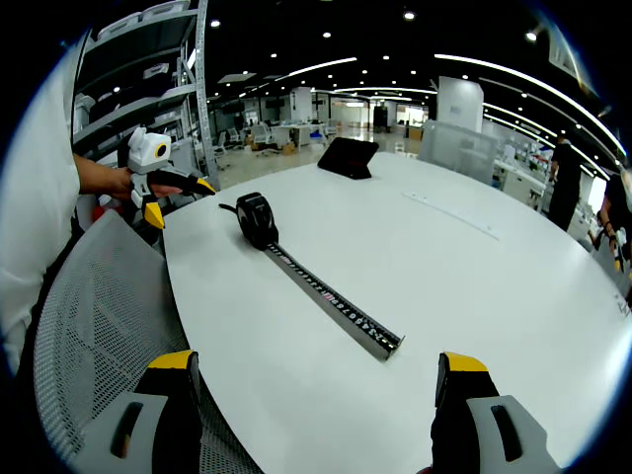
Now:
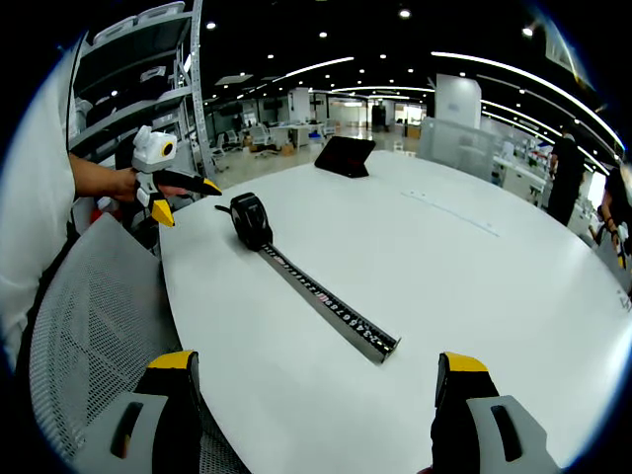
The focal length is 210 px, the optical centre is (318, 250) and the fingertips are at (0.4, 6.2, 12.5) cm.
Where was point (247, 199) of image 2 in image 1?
[254, 199]
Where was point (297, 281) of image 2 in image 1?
[303, 281]
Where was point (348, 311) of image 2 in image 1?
[353, 310]
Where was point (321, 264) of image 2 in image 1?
[326, 263]
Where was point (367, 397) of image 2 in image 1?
[372, 393]
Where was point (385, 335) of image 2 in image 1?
[390, 333]
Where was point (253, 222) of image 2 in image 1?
[259, 221]
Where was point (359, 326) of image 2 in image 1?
[365, 324]
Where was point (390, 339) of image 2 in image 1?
[394, 337]
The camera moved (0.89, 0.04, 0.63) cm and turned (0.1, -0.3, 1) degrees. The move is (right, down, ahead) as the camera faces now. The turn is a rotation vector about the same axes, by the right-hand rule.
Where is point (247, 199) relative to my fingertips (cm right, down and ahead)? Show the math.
Same point in image 1: (254, 199)
Lens distortion: small
Without the rotation = (254, 199) rotated by (-0.1, 0.3, -1) degrees = (254, 201)
Parallax in x = 254 - 247 = 7 px, too small to triangulate
Estimated depth ≈ 31.1 cm
Right of the camera ≈ -11.3 cm
Down from the camera ≈ -8.1 cm
From the fingertips = (right, down, depth) - fingertips = (-11.3, -8.1, 31.1) - (0.4, 6.2, 12.5) = (-11.7, -14.3, 18.6) cm
Would closing now pinch that exact spot? no
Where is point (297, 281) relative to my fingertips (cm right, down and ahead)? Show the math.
Same point in image 1: (303, 281)
Lens distortion: small
Without the rotation = (303, 281) rotated by (-0.1, 0.3, -1) degrees = (305, 282)
Parallax in x = 305 - 297 = 8 px, too small to triangulate
Estimated depth ≈ 26.1 cm
Right of the camera = (x - centre x) * depth / focal length = (297 - 318) * 26.1 / 210 = -2.6 cm
Down from the camera = (y - centre y) * depth / focal length = (281 - 250) * 26.1 / 210 = 3.9 cm
From the fingertips = (right, down, depth) - fingertips = (-2.6, 3.9, 26.1) - (0.4, 6.2, 12.5) = (-3.0, -2.3, 13.6) cm
Would closing now pinch that exact spot? no
